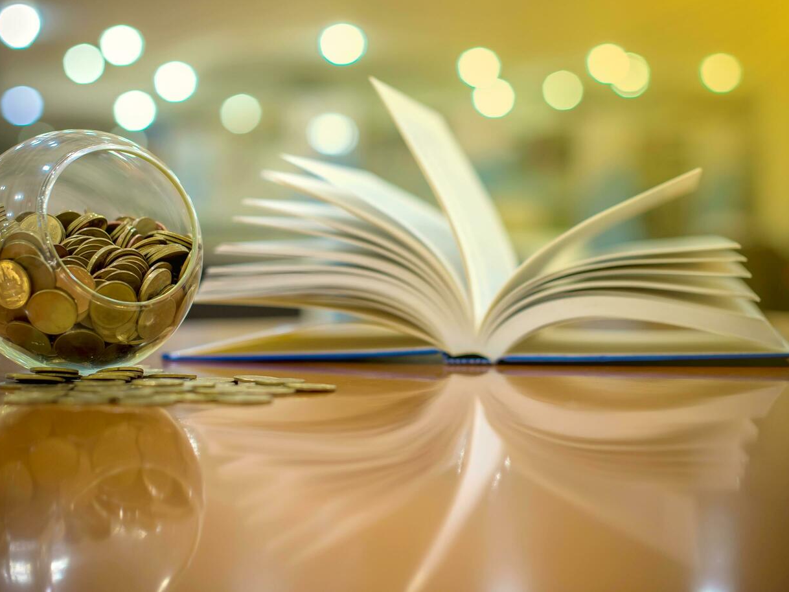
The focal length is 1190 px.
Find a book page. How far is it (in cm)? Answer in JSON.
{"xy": [457, 195], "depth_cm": 59.7}
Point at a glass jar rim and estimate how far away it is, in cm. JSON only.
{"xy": [150, 162], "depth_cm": 47.5}
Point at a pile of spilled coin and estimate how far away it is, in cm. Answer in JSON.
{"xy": [144, 388], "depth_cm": 41.6}
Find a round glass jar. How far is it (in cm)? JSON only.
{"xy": [77, 251], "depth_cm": 44.2}
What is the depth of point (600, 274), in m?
0.531
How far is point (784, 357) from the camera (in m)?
0.540
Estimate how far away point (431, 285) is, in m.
0.531
